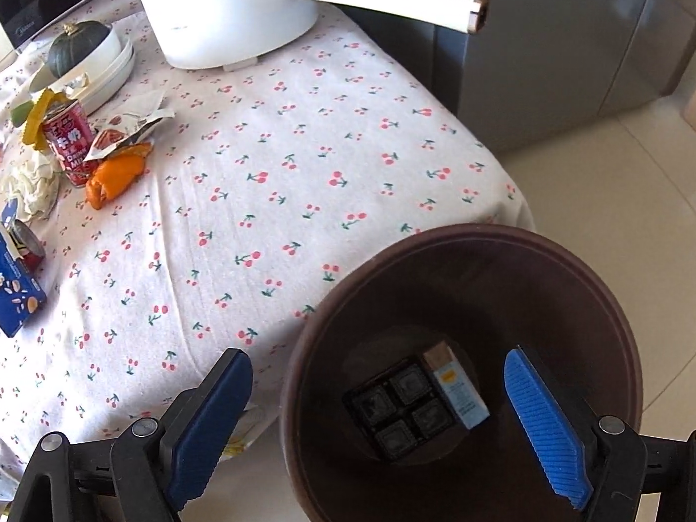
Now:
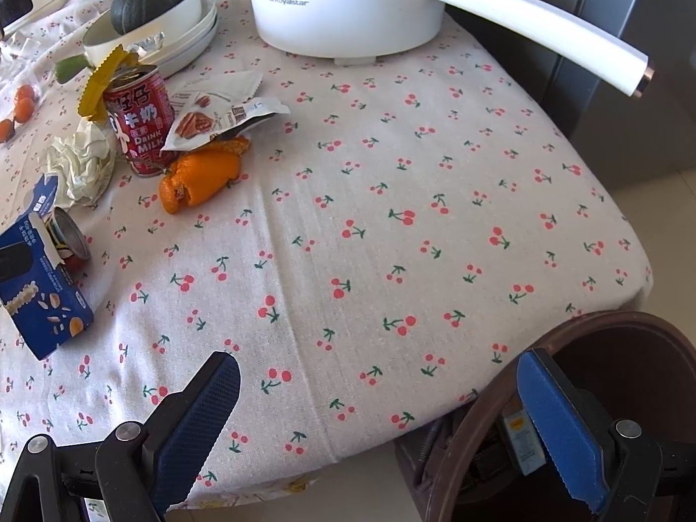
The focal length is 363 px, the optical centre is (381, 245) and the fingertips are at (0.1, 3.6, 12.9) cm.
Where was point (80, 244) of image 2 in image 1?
[37, 247]
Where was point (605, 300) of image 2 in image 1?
[448, 217]
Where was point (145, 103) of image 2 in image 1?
[71, 128]
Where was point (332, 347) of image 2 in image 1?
[197, 283]
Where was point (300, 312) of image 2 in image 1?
[175, 260]
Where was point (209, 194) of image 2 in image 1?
[121, 188]
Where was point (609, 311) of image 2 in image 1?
[447, 225]
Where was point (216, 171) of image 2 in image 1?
[124, 170]
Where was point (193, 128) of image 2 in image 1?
[107, 141]
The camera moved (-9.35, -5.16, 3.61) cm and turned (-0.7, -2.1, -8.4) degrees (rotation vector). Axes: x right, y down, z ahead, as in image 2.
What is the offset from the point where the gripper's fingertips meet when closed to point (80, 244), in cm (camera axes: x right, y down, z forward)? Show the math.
In image 1: (37, 247)
Lens distortion: too large to triangulate
Depth ~ 21.2 cm
Right of the camera ~ -23.6 cm
Down from the camera ~ -0.1 cm
From the fingertips = (right, down, depth) - fingertips = (-23.6, -0.1, 21.2) - (0.1, 3.6, 12.9) = (-23.7, -3.7, 8.3) cm
Would the fingertips close on that exact spot? no
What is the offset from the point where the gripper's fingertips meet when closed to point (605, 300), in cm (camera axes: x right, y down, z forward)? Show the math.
In image 1: (448, 217)
Lens distortion: too large to triangulate
Depth ~ 21.1 cm
Right of the camera ~ 15.2 cm
Down from the camera ~ 3.7 cm
From the fingertips = (right, down, depth) - fingertips = (15.2, 3.7, 21.1) - (0.1, 3.6, 12.9) = (15.1, 0.1, 8.2) cm
Would the fingertips close on that exact spot? no
